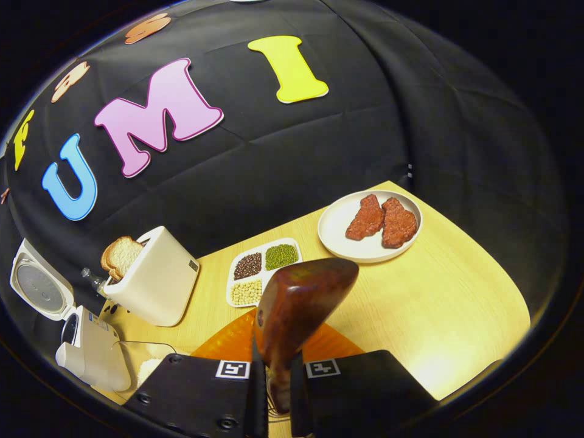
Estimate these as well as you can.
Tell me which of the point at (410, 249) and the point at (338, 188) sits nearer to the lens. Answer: the point at (410, 249)
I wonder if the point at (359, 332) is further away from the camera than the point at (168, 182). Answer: no
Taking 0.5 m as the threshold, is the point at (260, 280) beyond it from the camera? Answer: no
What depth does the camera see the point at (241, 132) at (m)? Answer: ~0.452 m
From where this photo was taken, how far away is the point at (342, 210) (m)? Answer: ~0.422 m
